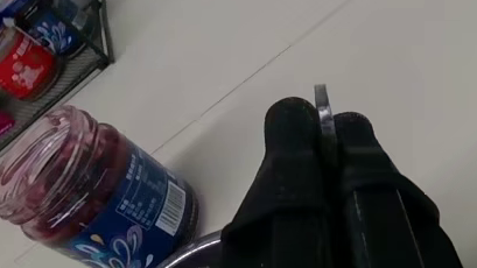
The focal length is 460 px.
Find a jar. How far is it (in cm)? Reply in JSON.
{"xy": [79, 188], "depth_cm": 19.2}
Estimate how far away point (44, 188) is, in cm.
18.6
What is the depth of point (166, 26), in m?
0.428
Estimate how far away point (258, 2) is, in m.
0.356
